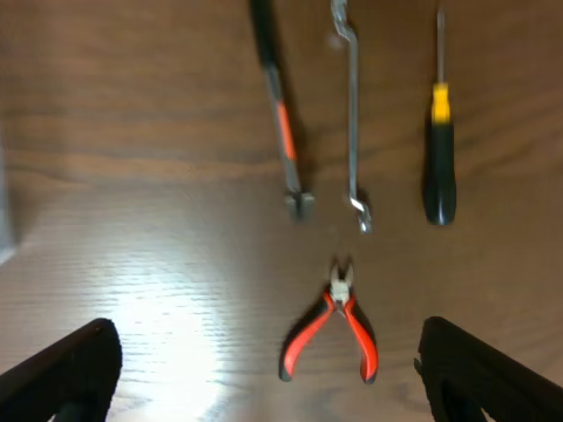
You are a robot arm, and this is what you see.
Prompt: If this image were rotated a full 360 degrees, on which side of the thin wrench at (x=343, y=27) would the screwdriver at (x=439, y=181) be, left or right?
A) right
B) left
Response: A)

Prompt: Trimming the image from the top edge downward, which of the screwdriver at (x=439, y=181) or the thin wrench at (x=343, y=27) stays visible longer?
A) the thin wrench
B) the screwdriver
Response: B)

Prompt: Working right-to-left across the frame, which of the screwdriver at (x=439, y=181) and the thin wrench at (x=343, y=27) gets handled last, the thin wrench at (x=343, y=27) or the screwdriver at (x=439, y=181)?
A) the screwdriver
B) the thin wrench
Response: B)

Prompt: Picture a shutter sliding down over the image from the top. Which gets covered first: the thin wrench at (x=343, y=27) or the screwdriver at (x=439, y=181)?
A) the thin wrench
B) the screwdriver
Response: A)

